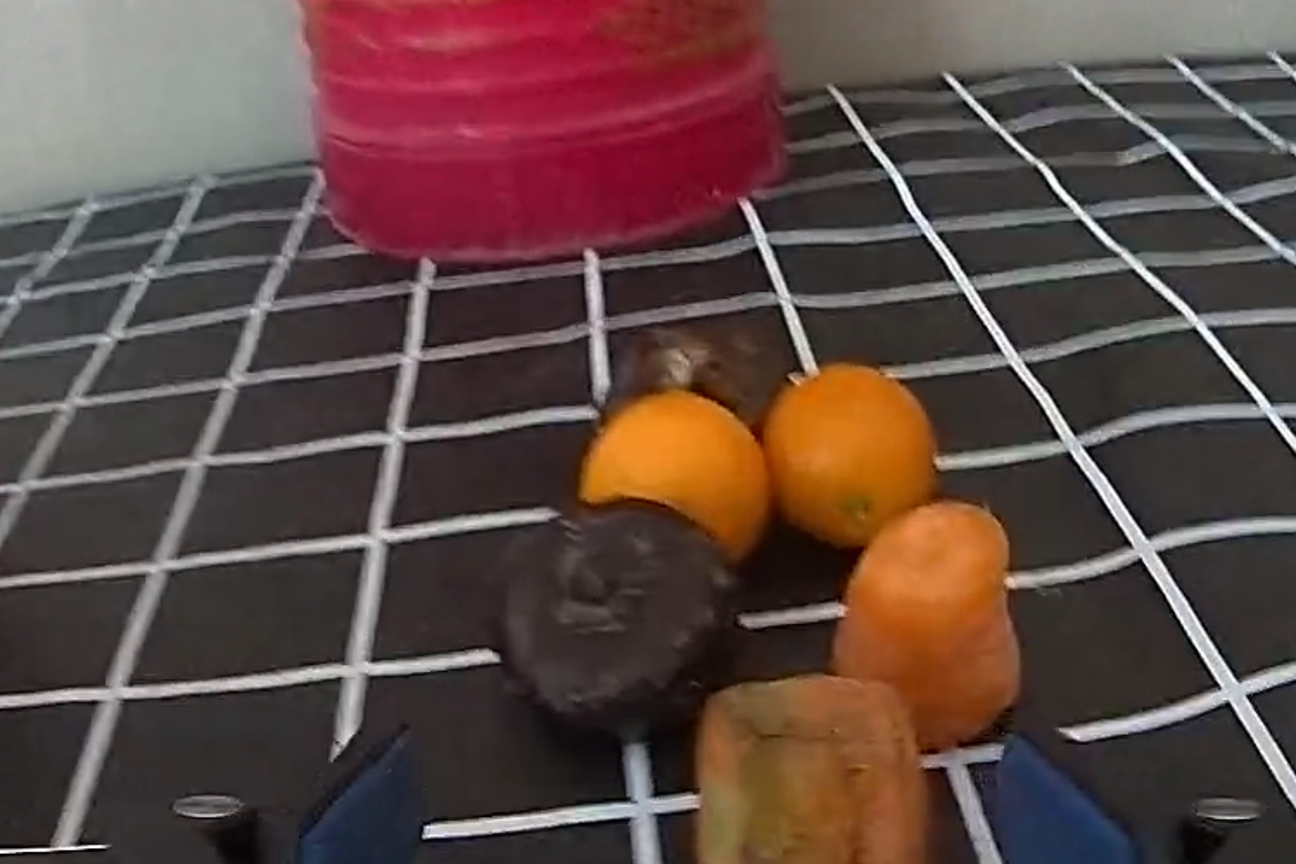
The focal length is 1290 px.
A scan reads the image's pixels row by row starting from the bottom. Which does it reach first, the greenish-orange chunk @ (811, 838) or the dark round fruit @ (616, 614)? The greenish-orange chunk
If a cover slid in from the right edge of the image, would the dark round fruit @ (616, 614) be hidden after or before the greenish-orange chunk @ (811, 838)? After
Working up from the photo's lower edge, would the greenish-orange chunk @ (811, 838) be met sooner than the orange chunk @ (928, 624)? Yes
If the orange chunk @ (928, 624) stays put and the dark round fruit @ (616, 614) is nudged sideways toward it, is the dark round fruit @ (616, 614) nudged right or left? Right
